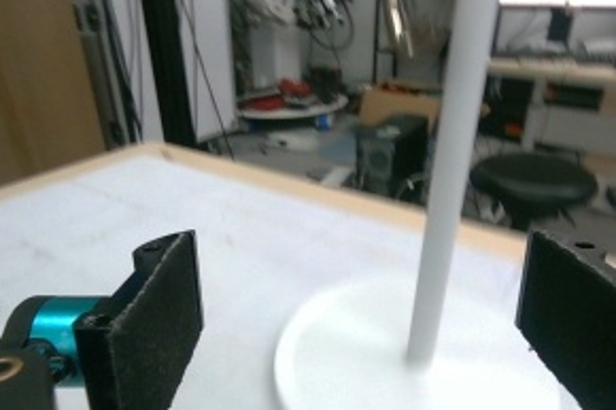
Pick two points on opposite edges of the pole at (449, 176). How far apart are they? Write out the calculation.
Actual size ≈ 1.8 cm
Endpoints: (431, 174), (465, 178)
Size in the image = √((465 - 431)² + (178 - 174)²) = 34 px
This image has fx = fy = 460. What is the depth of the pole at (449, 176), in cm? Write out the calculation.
Depth = focal length · actual size / size in the image = 460 · 1.8 / 34 = 24.4 cm
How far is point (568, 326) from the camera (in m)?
0.087
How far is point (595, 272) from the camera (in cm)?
8.0
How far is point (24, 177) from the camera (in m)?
1.802
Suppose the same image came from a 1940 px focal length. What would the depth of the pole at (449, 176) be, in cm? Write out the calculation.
Depth = focal length · actual size / size in the image = 1940 · 1.8 / 34 = 102.7 cm
